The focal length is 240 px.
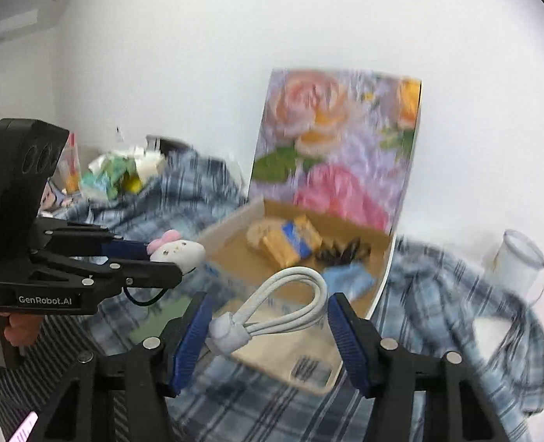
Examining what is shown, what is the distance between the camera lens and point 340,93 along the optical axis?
1.201 ft

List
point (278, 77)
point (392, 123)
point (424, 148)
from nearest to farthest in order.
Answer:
point (392, 123)
point (424, 148)
point (278, 77)

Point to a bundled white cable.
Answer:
[268,310]

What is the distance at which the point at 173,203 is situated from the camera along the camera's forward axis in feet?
1.575

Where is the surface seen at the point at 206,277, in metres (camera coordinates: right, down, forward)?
(-0.089, 0.077, 0.310)

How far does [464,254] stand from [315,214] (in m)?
0.346

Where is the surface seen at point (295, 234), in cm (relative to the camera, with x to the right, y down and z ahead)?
(3.4, 1.9, 34.0)

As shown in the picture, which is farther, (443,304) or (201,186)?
(201,186)

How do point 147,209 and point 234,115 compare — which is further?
point 234,115

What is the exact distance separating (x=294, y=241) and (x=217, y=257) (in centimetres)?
11.6

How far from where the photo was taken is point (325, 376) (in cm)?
19.4

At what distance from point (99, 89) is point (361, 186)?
136.2cm

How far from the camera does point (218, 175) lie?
538 millimetres

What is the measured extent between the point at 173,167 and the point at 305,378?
18.58 inches

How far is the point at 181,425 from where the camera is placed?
0.464 feet

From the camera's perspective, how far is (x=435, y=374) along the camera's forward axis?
0.053 meters

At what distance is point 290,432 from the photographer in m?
0.144

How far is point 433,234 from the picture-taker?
1.366ft
